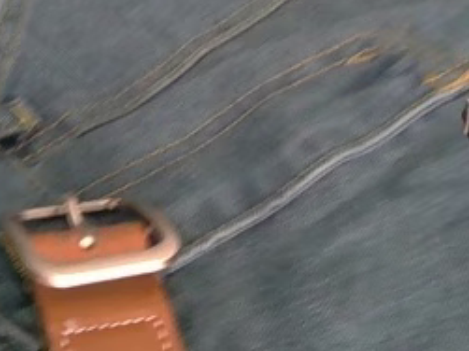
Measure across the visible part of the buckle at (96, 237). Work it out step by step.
Physical size ≈ 4.0 cm
Opposite edges: (16, 252), (170, 225)
Apparent size = √((170 - 16)² + (252 - 225)²) = 156 px
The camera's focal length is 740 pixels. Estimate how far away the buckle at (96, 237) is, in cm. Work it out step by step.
Distance = focal length × physical size / apparent size = 740 × 4.0 / 156 = 19.0 cm
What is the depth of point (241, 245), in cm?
20.6
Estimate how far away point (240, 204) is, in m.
0.216
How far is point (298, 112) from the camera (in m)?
0.240
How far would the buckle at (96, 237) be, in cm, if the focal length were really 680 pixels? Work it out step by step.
Distance = focal length × physical size / apparent size = 680 × 4.0 / 156 = 17.4 cm
